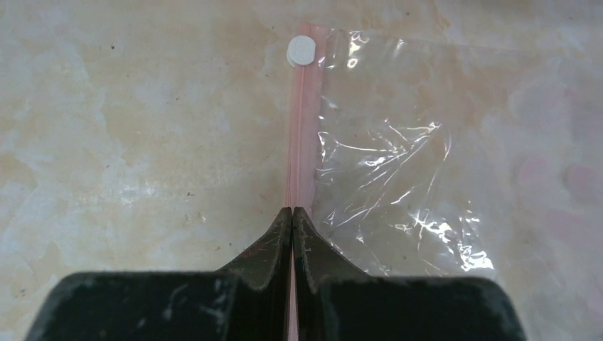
further back: the surface at (165,169) or the surface at (539,246): surface at (539,246)
the surface at (165,169) ↔ the surface at (539,246) distance (meters): 0.225
front-most of the surface at (151,65), the surface at (575,263): surface at (151,65)
